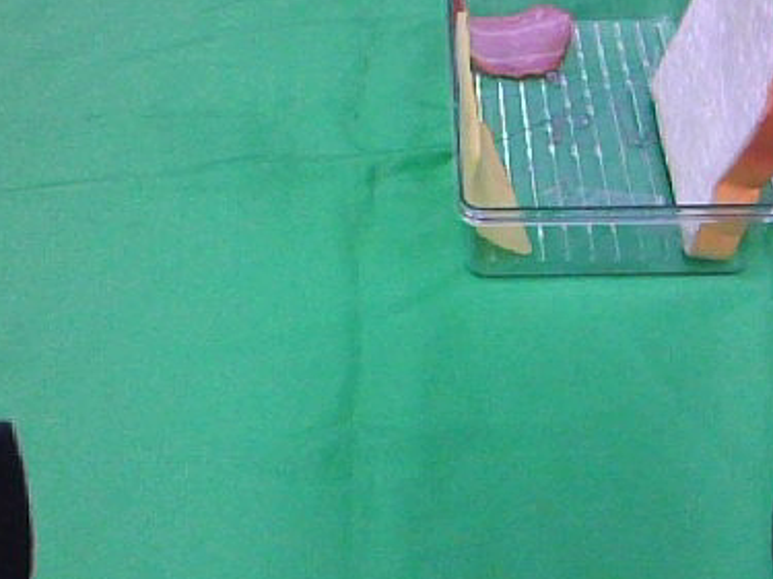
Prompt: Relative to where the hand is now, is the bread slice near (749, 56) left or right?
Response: Right

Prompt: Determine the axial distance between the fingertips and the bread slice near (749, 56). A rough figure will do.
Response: Approx. 0.29m

